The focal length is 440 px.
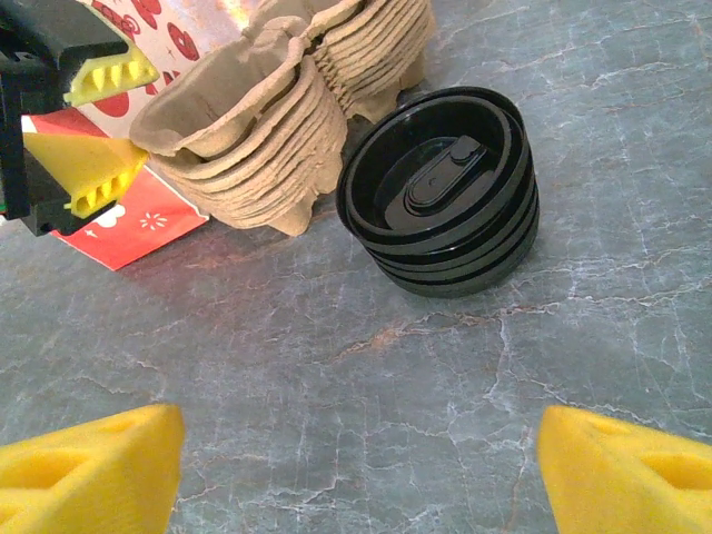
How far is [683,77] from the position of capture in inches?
9.56

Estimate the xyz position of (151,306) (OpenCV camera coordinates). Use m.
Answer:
(-0.160, 0.033, 0.332)

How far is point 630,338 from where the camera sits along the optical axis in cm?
18.4

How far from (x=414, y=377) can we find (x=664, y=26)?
0.267m

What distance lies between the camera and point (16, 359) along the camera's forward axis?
0.370 meters

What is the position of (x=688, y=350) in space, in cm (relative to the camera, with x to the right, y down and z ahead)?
(13.1, 3.5, 17.3)

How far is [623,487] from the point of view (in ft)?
0.214

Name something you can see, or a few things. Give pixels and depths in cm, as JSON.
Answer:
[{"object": "loose black lids", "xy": [445, 189], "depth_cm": 20.0}]

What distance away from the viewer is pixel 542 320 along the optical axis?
20.3 cm

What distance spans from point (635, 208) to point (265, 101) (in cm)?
19.6

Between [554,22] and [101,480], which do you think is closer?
[101,480]

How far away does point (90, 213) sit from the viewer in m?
0.226

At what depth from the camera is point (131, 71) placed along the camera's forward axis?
20.7cm

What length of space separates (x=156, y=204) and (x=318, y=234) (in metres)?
0.130

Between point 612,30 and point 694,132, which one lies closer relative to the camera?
point 694,132

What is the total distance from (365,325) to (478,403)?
75 millimetres

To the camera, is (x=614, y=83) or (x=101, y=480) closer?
(x=101, y=480)

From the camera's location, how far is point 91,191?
0.722ft
